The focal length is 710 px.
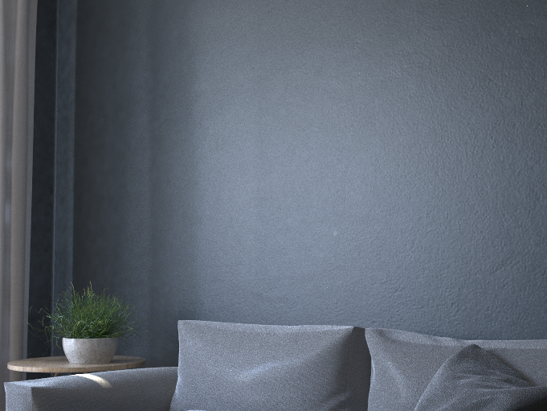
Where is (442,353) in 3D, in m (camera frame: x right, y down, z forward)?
(0.48, 0.42, 2.02)

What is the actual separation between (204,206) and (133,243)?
531 mm

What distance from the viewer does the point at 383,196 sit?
2589 millimetres

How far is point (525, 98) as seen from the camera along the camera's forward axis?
7.47ft

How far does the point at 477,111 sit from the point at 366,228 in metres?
0.57

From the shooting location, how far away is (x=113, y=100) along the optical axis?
3735mm

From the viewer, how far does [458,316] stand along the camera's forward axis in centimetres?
236

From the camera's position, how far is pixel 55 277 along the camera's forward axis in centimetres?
397

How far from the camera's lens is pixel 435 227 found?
2.44 metres

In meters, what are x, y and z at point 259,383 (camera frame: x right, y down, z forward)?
(-0.05, 0.60, 2.37)

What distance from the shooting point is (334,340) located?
2.27 metres

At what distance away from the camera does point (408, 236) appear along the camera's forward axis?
2507 mm

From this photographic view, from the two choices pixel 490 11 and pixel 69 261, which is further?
pixel 69 261

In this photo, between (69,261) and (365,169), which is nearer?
(365,169)

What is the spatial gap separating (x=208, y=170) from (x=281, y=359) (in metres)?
1.13

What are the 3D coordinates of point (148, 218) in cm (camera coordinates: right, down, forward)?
(-61, 6, 347)

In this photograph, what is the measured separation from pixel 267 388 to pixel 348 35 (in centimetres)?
136

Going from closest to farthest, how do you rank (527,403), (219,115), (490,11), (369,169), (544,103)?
(527,403)
(544,103)
(490,11)
(369,169)
(219,115)

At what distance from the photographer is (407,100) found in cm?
256

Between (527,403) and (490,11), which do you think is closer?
(527,403)

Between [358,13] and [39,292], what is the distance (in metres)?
2.34

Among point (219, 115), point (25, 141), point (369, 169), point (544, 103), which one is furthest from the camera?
point (25, 141)

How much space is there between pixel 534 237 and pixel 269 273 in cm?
109
